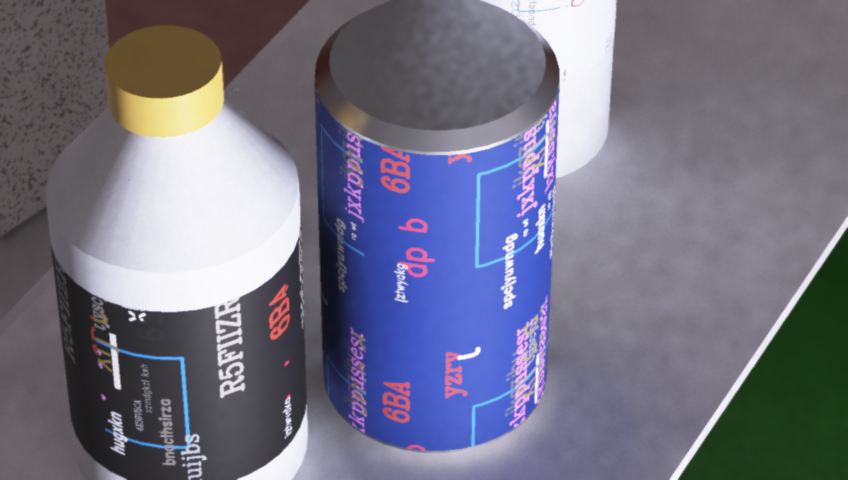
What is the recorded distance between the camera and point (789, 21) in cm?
97.2

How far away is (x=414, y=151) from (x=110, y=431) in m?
0.121

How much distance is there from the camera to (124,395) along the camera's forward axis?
77.0cm

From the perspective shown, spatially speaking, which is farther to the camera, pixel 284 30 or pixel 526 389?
pixel 284 30

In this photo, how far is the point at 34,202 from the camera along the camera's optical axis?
2611mm

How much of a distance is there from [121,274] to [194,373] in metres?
0.039

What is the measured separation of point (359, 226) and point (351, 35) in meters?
0.052

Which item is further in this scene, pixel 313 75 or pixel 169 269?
pixel 313 75

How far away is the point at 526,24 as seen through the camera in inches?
30.44

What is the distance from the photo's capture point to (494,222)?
0.762 metres

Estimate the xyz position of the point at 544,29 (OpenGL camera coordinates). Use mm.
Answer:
(37, 64, -868)

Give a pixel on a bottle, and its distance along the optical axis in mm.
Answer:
(179, 276), 737 mm

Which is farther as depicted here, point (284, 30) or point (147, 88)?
point (284, 30)

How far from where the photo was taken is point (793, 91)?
94.4 centimetres

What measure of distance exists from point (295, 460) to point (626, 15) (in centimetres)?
23.8

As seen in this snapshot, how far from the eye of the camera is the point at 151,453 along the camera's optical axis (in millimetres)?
783

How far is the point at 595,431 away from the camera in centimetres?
82.9

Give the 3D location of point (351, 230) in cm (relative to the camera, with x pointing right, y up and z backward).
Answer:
(-2.0, 0.3, -77.1)
